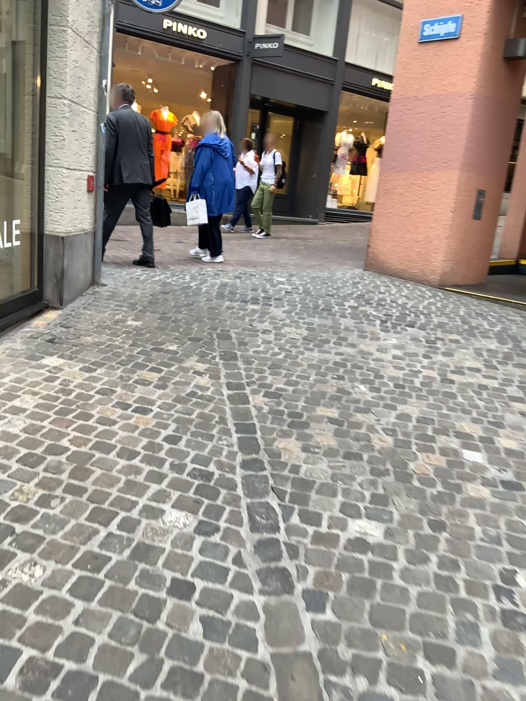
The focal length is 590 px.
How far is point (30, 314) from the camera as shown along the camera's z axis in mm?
4062

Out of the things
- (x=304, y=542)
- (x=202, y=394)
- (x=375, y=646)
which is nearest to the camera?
(x=375, y=646)

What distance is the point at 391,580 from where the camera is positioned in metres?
1.92

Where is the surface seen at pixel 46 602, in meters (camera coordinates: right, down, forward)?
(-0.61, 0.73, 1.66)

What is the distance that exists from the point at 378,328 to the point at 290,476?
223 cm

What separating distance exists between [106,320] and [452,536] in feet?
9.12

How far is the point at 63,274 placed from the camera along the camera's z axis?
4.23 m

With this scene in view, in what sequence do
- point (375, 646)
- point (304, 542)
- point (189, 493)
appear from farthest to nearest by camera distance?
point (189, 493), point (304, 542), point (375, 646)

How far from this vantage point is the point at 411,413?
3.13 m

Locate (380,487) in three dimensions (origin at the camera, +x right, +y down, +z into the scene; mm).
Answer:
(495, 602, 2443)

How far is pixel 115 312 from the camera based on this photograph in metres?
4.31

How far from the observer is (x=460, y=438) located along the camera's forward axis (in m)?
2.91

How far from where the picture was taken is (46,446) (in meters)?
2.41

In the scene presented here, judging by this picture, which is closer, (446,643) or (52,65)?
(446,643)

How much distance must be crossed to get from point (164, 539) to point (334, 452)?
39.1 inches

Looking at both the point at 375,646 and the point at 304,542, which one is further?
the point at 304,542

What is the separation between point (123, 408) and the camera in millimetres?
2861

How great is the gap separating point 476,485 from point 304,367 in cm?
140

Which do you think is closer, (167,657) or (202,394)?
(167,657)

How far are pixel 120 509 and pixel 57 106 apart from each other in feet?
9.79

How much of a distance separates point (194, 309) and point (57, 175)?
1379 mm

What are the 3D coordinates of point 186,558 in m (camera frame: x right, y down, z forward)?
(-0.25, 0.71, 1.92)

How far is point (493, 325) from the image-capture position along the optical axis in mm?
4758
